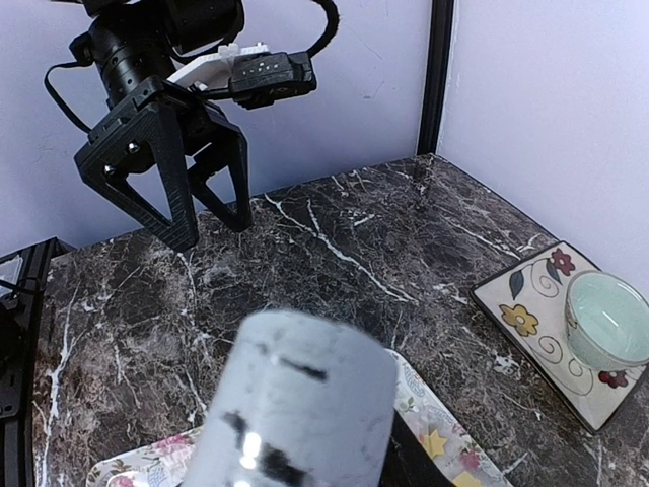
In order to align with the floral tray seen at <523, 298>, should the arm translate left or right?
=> right
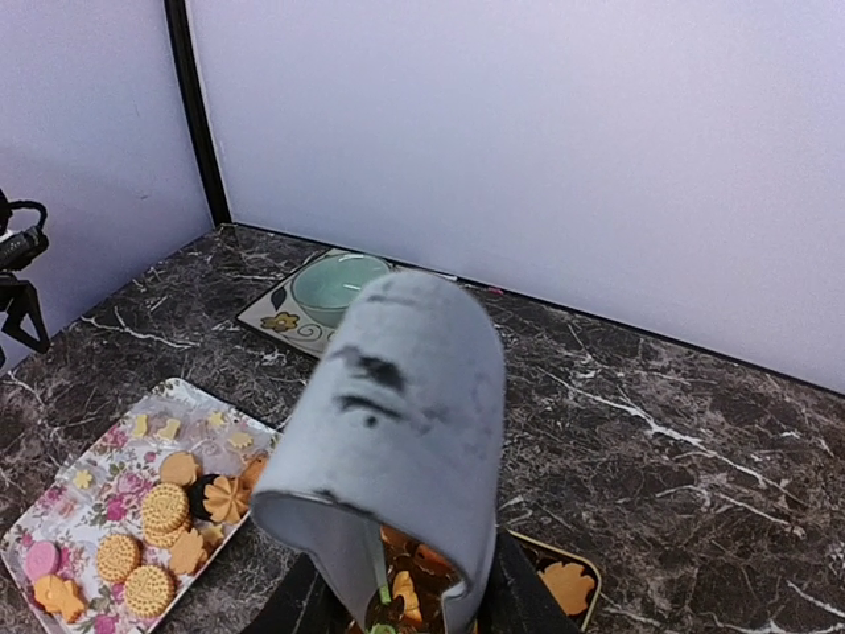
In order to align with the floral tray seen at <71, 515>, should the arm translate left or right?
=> left
